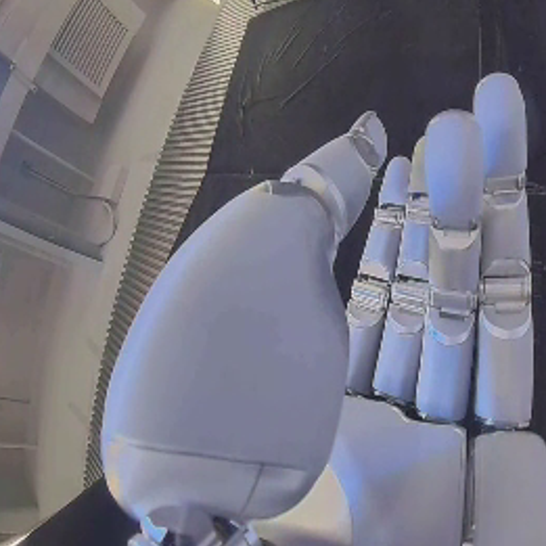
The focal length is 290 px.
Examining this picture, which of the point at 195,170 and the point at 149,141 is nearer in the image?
the point at 195,170

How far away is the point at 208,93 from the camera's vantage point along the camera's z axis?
125.2 cm

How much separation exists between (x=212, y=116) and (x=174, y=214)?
38.8 centimetres

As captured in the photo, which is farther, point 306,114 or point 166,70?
point 166,70

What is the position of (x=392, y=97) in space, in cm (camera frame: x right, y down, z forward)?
(35.2, -42.3, 73.3)

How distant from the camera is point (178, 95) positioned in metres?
1.418

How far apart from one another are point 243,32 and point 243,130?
1.763 feet

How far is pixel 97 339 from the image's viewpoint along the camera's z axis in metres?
1.409

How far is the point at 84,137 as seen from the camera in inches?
60.67

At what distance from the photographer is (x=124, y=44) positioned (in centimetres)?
152.3

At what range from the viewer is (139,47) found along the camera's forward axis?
5.291 ft

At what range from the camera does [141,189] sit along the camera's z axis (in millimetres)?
1403

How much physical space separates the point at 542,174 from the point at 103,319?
186.6 cm

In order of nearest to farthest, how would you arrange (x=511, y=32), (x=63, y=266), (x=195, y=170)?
(x=511, y=32) < (x=195, y=170) < (x=63, y=266)

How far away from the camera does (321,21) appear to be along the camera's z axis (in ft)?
3.091

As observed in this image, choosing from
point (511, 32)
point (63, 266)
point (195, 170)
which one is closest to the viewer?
point (511, 32)

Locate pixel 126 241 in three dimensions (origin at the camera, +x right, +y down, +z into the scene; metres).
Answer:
(-0.762, -0.113, 1.384)

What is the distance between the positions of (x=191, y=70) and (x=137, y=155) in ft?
1.623

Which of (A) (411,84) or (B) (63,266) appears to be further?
(B) (63,266)

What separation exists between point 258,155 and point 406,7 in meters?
0.701

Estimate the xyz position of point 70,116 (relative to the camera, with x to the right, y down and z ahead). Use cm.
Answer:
(-127.9, -71.3, 141.5)

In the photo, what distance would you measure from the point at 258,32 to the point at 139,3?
43.69 inches

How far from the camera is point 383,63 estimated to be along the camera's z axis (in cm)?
76.3
